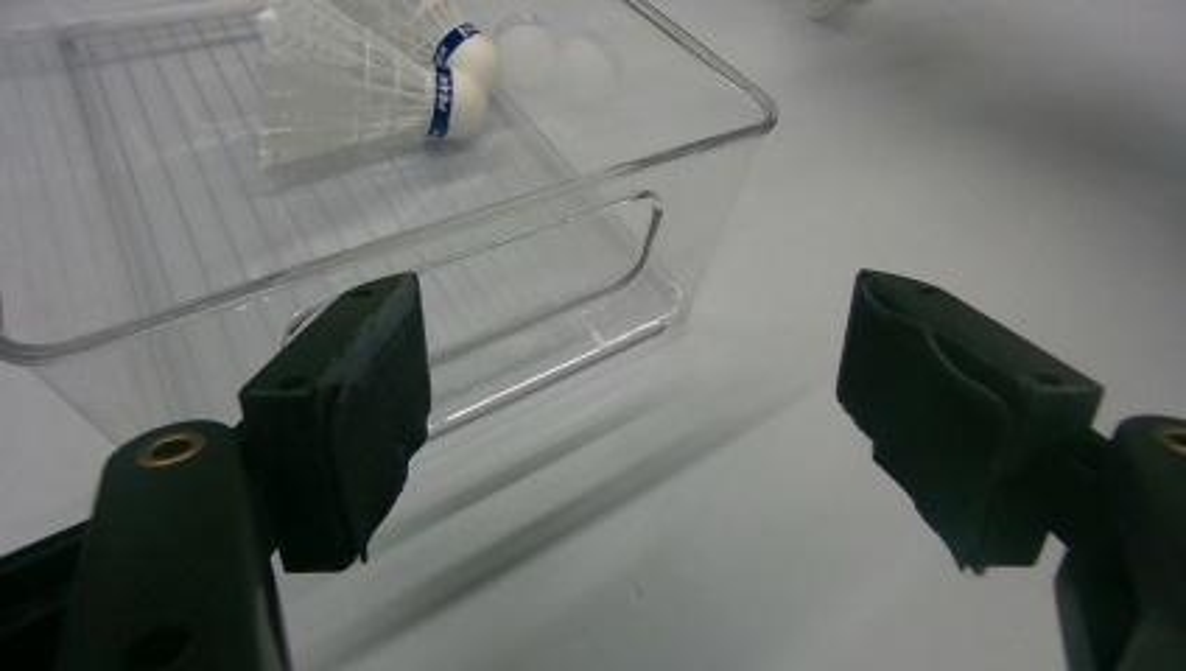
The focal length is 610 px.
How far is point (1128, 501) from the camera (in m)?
0.061
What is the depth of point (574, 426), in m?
0.176
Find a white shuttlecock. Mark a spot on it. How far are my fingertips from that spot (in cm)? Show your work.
Where the fingertips would meet: pixel (620, 309), depth ≈ 10.8 cm
White shuttlecock: pixel (351, 93), depth ≈ 20.1 cm
Forward = object depth - fingertip depth = 20.1 - 10.8 = 9.3 cm
Right of the fingertips ≈ -8.5 cm
Down from the fingertips ≈ -7.6 cm
Total distance = √(forward² + right² + down²) = √(9.3² + (-8.5)² + (-7.6)²) = 14.7 cm
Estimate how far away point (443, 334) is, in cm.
18.7
